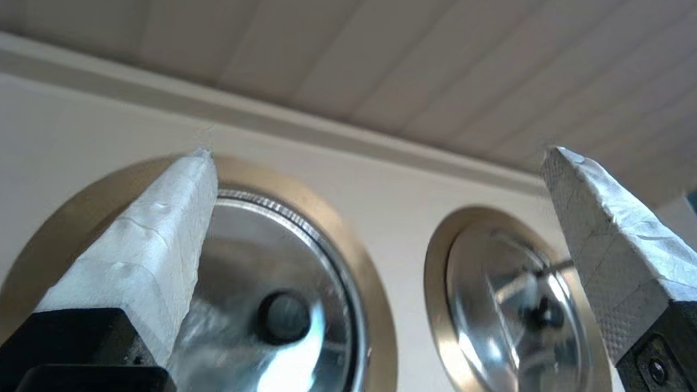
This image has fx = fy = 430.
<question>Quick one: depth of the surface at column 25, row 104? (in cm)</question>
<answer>33.4 cm</answer>
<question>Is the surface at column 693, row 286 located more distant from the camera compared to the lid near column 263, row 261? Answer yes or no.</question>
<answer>no</answer>
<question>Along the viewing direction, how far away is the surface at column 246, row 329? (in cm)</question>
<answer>33.5 cm</answer>
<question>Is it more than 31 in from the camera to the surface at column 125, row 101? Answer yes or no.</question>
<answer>no</answer>
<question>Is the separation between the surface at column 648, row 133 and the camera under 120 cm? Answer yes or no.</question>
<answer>yes</answer>
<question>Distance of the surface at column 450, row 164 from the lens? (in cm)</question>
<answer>55.6 cm</answer>
